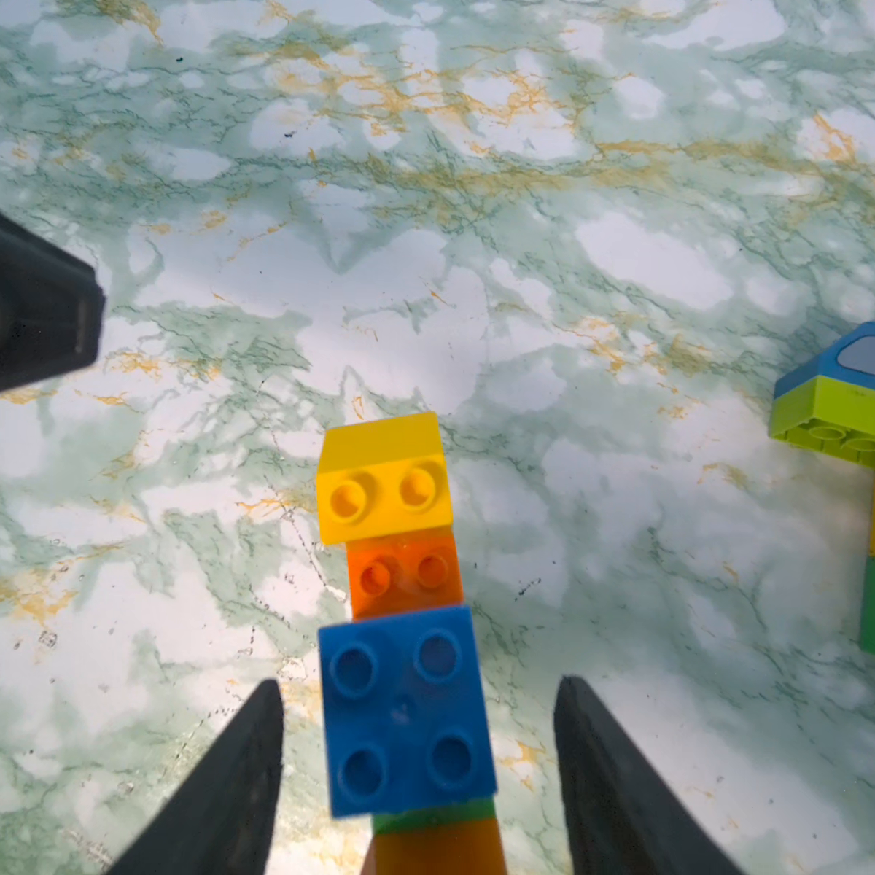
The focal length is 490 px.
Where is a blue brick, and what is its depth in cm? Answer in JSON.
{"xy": [410, 757], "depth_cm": 9.1}
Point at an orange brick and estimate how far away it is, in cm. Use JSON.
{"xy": [405, 572], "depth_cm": 11.9}
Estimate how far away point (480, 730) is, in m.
0.092
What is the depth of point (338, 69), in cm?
32.3
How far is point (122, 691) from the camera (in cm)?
22.2
